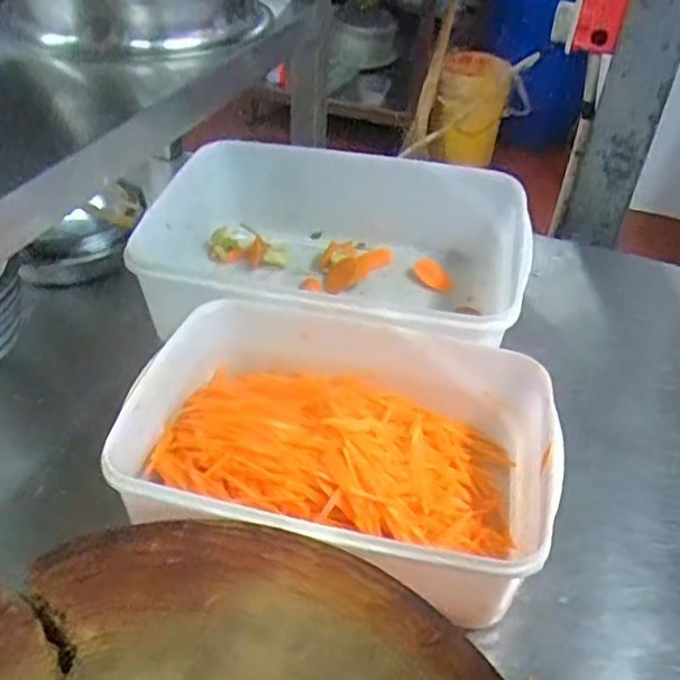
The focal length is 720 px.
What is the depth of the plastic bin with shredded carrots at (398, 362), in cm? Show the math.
Endpoints: (132, 385), (555, 521)
Actual span ~ 36.8 cm
Apparent span = sqrt((555 - 132)**2 + (521 - 385)**2) = 444 px
Distance = focal length * actual span / apparent span = 720 * 36.8 / 444 = 59.7 cm
